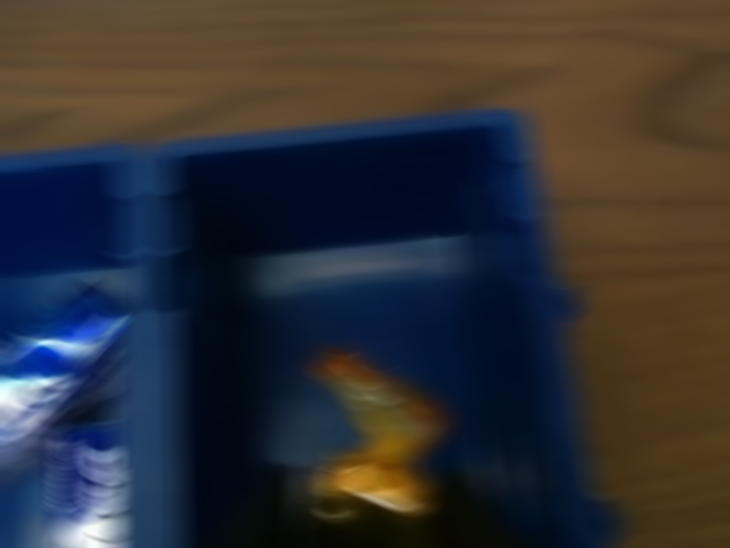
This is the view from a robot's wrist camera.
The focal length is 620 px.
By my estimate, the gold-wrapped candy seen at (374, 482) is eight centimetres from the camera.
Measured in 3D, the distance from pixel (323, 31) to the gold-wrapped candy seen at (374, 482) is twenty-two centimetres.
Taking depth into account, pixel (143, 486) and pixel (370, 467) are seven centimetres apart.
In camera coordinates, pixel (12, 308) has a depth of twenty-two centimetres.
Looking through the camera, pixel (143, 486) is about thirteen centimetres away.
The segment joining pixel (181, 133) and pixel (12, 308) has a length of nine centimetres.
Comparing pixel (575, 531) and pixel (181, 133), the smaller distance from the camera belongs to pixel (575, 531).
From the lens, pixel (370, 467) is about nine centimetres away.
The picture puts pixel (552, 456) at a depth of fourteen centimetres.
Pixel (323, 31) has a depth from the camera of twenty-six centimetres.
